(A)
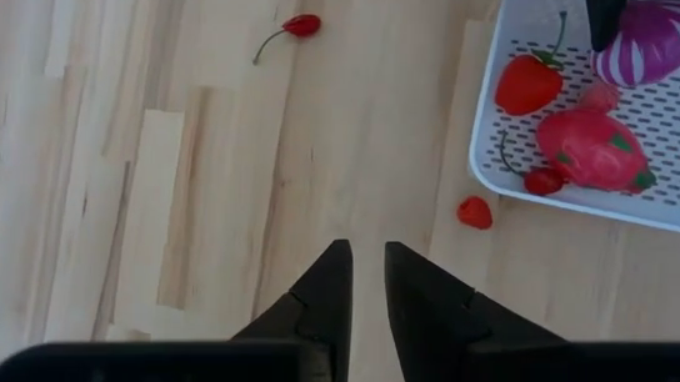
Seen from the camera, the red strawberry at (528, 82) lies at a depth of 29 cm.
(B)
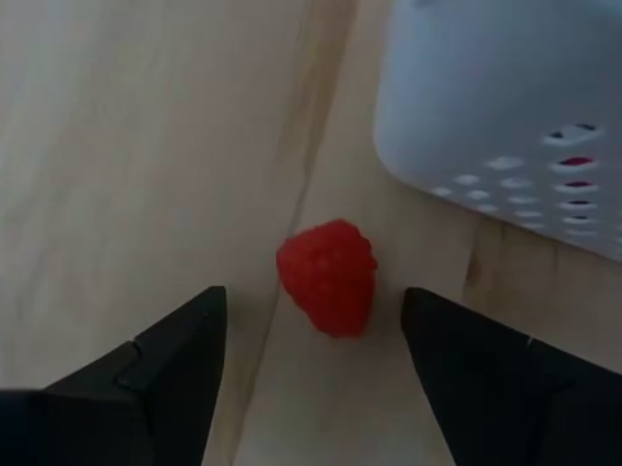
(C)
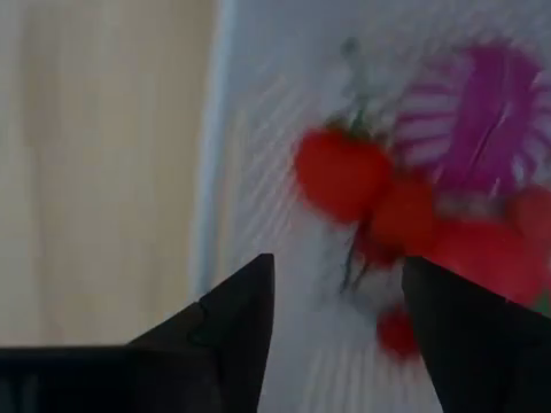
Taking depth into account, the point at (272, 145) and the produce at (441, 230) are 9 cm apart.
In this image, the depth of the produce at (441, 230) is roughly 13 cm.
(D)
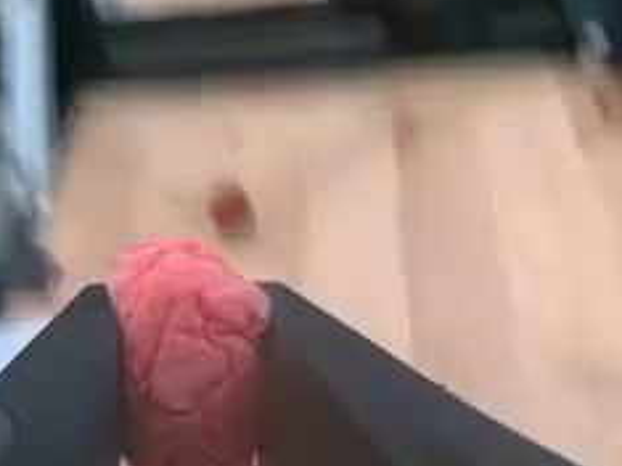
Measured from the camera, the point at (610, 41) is 52 cm away.
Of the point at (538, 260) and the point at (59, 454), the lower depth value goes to the point at (59, 454).
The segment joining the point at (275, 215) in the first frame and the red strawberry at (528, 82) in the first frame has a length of 22 cm.
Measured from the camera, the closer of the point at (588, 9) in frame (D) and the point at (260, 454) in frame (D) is the point at (260, 454) in frame (D).
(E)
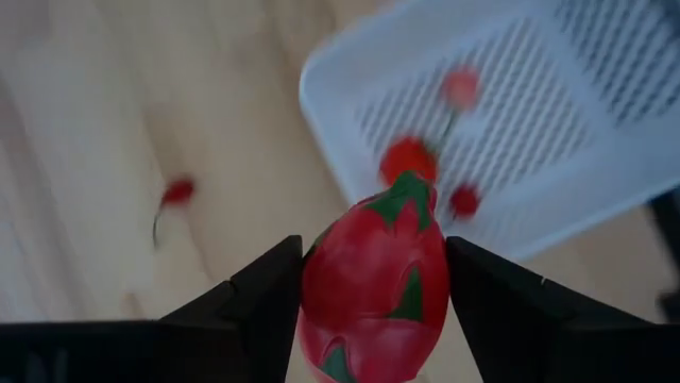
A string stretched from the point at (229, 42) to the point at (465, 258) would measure 28 cm.
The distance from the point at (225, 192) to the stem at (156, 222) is 7 cm.
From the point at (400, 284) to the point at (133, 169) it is 30 cm.
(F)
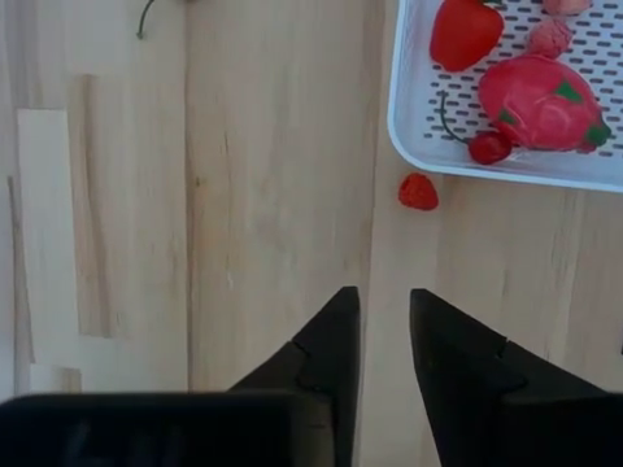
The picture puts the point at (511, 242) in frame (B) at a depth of 11 cm.
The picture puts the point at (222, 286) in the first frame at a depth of 36 cm.
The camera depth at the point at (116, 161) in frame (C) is 20 cm.
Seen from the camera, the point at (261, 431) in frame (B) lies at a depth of 11 cm.
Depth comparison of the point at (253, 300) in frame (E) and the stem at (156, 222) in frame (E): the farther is the stem at (156, 222) in frame (E).
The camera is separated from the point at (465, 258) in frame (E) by 9 cm.
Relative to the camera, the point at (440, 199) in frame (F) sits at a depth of 28 cm.
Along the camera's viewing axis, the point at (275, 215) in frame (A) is 35 cm out.
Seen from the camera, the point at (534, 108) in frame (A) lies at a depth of 30 cm.
